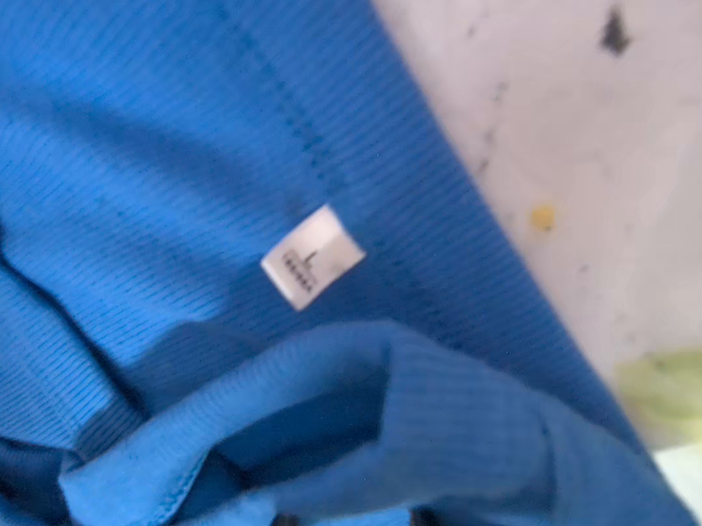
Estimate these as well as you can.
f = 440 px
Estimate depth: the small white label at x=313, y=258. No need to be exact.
Around 3 inches.
